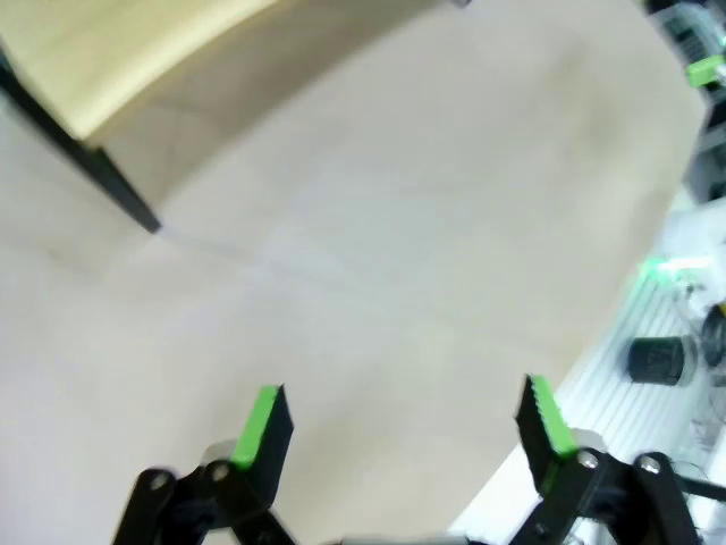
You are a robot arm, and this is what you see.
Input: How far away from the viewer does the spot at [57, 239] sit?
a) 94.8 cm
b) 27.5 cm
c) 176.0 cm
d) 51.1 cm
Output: b) 27.5 cm
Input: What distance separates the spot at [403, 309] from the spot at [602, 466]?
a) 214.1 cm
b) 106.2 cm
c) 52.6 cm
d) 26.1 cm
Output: d) 26.1 cm
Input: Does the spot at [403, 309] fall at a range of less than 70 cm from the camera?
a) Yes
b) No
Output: a) Yes
